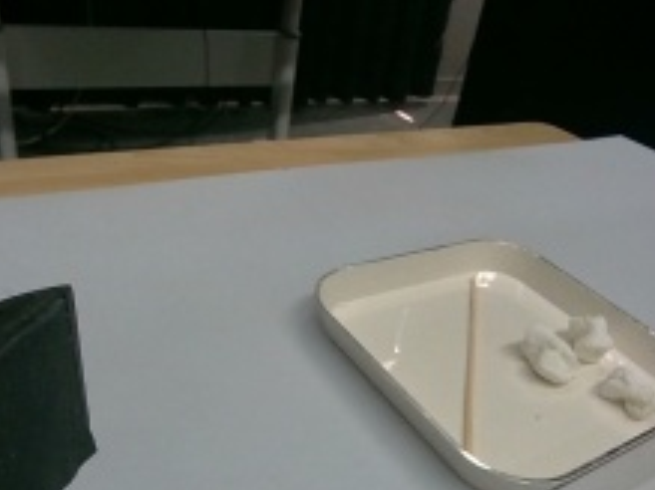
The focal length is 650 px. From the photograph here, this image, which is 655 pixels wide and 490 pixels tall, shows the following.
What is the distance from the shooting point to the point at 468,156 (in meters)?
0.554

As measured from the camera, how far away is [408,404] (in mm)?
255

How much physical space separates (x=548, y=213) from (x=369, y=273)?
0.199m

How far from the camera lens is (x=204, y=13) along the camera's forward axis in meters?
1.899

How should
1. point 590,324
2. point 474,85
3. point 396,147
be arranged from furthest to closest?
point 474,85 → point 396,147 → point 590,324

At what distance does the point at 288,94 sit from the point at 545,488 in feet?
5.682

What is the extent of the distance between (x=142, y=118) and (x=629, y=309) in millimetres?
1992

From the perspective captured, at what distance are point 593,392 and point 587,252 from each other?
155mm

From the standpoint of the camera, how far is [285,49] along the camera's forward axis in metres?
1.808

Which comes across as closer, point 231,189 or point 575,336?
point 575,336

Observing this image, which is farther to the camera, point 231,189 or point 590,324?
point 231,189

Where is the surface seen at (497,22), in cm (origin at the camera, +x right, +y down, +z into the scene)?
(37.1, -48.3, 143.4)

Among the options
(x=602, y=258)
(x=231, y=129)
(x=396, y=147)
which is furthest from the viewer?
(x=231, y=129)

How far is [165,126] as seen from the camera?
83.55 inches

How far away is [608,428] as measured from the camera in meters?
0.279

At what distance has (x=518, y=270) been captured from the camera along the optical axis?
38.0 cm

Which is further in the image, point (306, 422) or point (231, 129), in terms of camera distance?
point (231, 129)

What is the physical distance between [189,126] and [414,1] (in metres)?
0.974

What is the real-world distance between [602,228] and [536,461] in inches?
10.35

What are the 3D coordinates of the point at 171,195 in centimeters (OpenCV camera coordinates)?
(-9.8, -3.1, 41.8)

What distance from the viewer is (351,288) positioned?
33.6 centimetres

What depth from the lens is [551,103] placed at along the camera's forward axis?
128.4 centimetres

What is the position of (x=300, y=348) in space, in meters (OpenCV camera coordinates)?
(-0.012, 0.048, 0.302)
